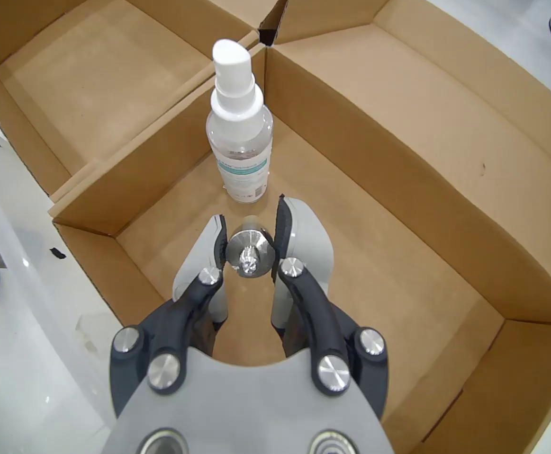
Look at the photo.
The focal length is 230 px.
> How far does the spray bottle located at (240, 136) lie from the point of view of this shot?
117 mm
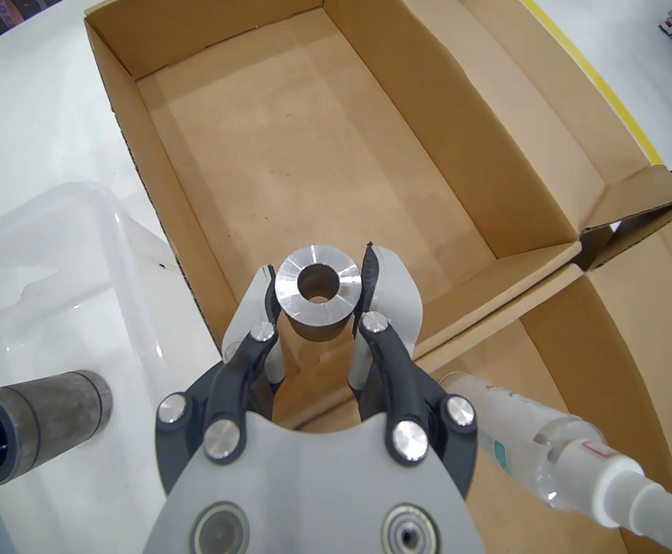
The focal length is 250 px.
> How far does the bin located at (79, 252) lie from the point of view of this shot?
147 mm
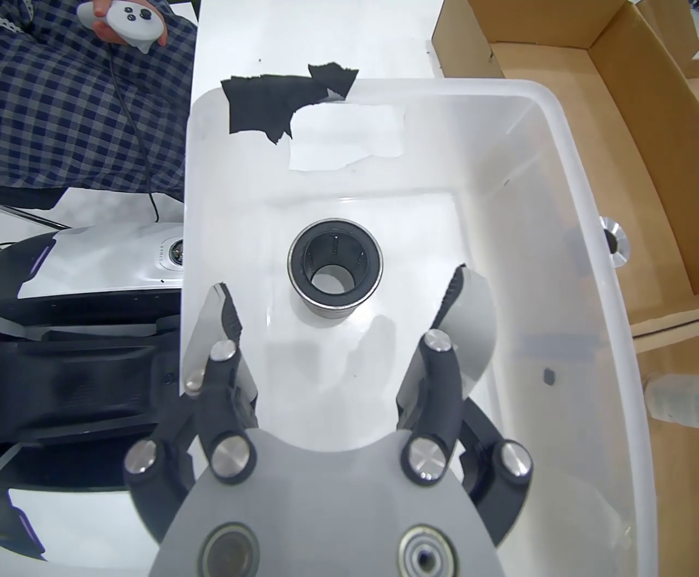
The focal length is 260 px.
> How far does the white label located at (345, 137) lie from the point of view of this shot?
169 mm
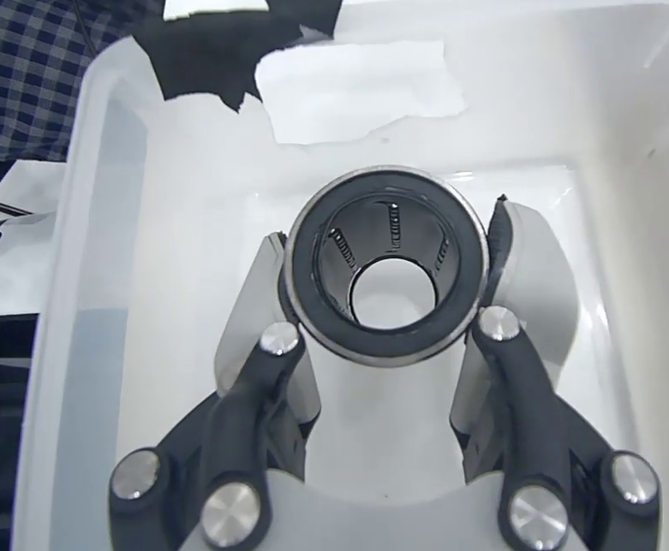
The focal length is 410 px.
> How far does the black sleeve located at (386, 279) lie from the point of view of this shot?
197 mm
